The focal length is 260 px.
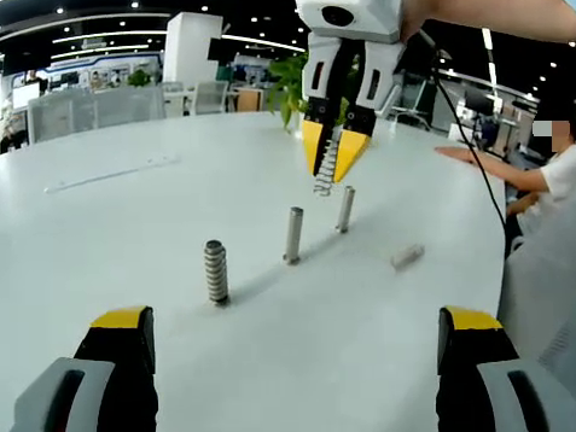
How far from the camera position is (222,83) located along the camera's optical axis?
116.66 inches

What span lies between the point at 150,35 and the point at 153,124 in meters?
5.879

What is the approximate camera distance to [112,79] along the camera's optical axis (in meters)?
3.966

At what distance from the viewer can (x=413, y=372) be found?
14.4cm

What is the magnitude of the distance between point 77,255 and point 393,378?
313 mm

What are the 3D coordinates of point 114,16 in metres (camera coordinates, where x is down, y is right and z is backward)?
(-4.178, -3.772, -3.196)

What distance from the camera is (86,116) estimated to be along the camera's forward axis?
0.740 meters

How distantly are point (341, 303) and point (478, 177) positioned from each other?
0.738m

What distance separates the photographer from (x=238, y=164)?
19.34 inches

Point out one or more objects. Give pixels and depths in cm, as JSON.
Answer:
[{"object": "spring", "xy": [321, 180], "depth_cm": 22.2}, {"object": "white power strip", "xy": [110, 175], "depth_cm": 38.9}, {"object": "table", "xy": [443, 203], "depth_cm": 42.3}]

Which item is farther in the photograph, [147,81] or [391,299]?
[147,81]

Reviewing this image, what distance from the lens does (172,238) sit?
0.260 meters

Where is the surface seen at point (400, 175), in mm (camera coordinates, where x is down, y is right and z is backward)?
(-89, 254, -534)

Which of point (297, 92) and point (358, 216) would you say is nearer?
point (358, 216)

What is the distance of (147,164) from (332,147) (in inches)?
15.78

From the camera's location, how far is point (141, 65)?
4.271m

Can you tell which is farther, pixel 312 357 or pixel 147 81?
pixel 147 81

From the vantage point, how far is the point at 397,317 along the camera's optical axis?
7.56 inches
